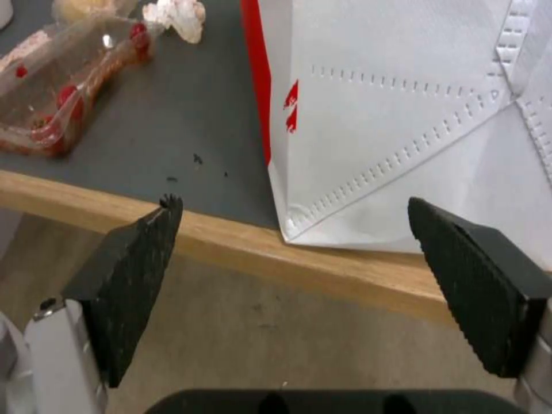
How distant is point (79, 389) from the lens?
61mm

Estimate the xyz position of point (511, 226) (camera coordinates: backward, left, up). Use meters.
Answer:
(-0.164, -0.136, -0.007)

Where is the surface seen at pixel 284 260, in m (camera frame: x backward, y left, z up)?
(-0.202, -0.005, -0.027)

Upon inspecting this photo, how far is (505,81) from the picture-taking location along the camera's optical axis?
12.6cm

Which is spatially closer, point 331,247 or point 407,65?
point 407,65

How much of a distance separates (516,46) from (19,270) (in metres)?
1.46

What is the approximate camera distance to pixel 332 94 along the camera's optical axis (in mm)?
147

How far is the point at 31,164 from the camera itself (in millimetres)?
264

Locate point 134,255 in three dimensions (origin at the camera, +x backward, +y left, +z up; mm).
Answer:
(-94, 48, -12)

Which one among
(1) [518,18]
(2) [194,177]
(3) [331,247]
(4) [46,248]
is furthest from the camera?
(4) [46,248]

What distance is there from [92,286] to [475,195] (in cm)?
18.1

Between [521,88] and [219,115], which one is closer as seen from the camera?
[521,88]

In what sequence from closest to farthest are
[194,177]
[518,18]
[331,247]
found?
[518,18] → [331,247] → [194,177]

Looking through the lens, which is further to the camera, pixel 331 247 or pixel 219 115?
pixel 219 115

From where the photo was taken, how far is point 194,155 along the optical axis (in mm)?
270

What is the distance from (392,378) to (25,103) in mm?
969

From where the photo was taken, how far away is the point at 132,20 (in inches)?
14.13

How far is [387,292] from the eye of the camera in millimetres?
192

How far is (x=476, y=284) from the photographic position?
3.43 inches

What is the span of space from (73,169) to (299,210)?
0.715 ft

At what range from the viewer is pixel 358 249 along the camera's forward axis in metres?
0.19

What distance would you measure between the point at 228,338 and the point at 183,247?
30.42 inches

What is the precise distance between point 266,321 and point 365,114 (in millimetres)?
882
